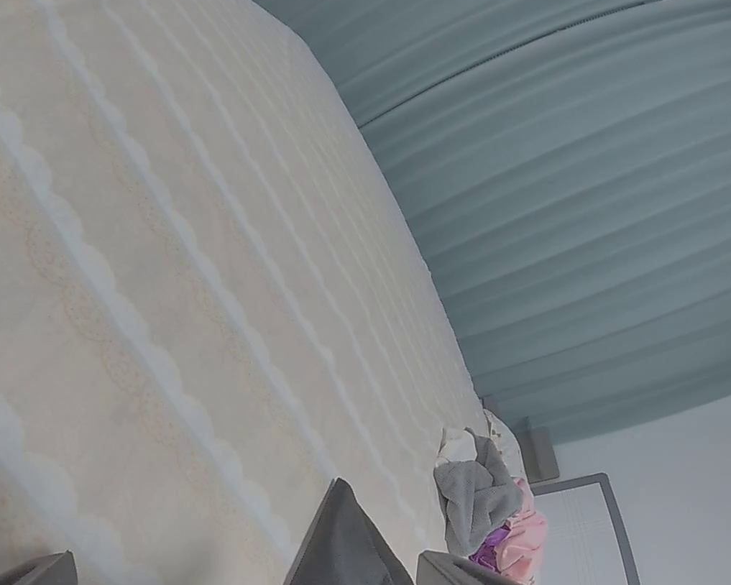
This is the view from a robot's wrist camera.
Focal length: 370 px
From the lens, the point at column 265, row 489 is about 0.18 metres away.
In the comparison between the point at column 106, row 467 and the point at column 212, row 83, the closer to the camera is the point at column 106, row 467.
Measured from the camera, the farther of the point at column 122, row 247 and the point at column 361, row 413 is the point at column 361, row 413.
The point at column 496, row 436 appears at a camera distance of 1.35 metres.
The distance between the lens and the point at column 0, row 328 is 0.09 metres.
